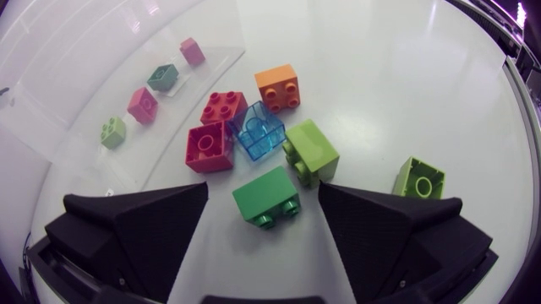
Input: Is the point at <338, 84> or the point at <290, 288> the nearer one?
Output: the point at <290, 288>
Input: Which is the more faraway one, the point at <357, 85> or the point at <131, 117>?
Output: the point at <357, 85>
Input: What's the z-distance of the point at <129, 139> from the camera in cm? No need to be exact.
Output: 13 cm
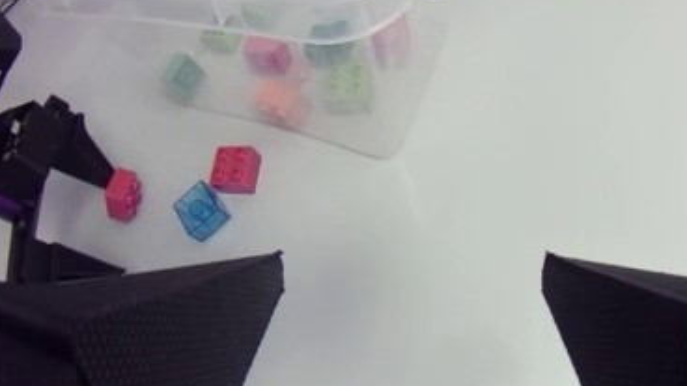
Input: Is the point at <316, 178> or the point at <226, 355> the nearer one?
Output: the point at <226, 355>
Input: Which is the more faraway one, the point at <126, 220> or the point at <441, 220>?
Output: the point at <126, 220>
Input: What's the z-distance of the point at <661, 174> from the camera in cm? No need to be exact.
Output: 24 cm
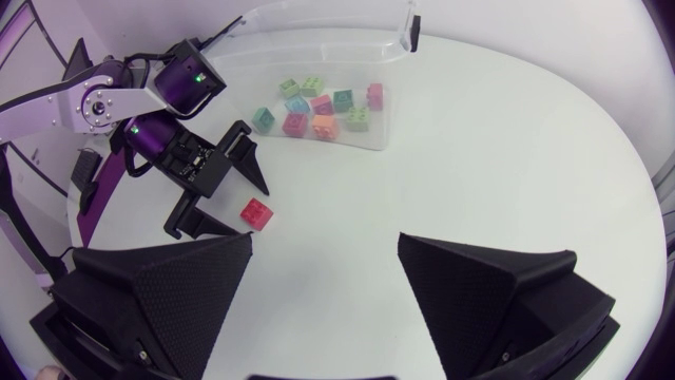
Input: Is the point at <149, 87> or the point at <209, 232> the nearer one?
Output: the point at <149, 87>
Input: Which is the more faraway one, the point at <300, 54> or the point at <464, 323>?
Output: the point at <300, 54>
Input: What's the z-distance of the point at <128, 184> from the camera in cm? No need to be exact.
Output: 46 cm
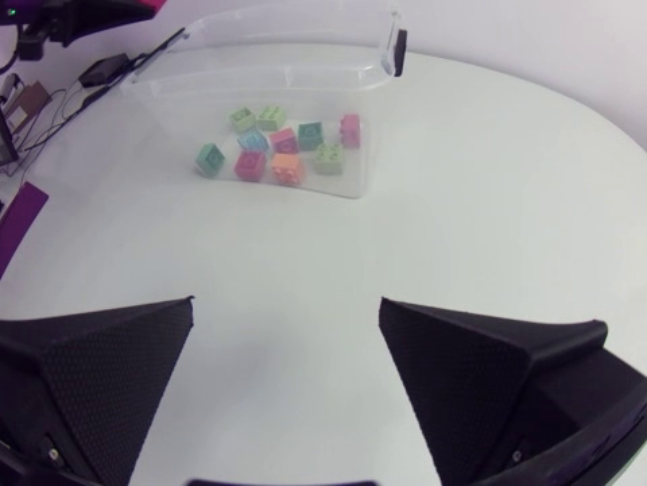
Input: Which is the more faraway one, the point at <484, 165> or the point at <272, 423>?
Output: the point at <484, 165>
Input: What's the z-distance of the point at <309, 311> from the camera in cm? No need to be exact.
Output: 29 cm
